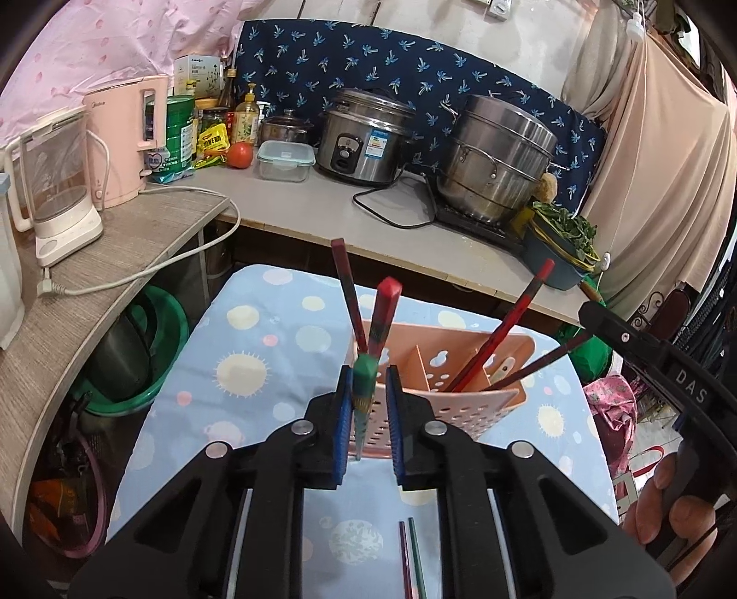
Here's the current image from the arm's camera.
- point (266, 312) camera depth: 38.9 centimetres
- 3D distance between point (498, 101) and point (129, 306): 92.9 centimetres
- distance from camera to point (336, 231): 53.0 centimetres
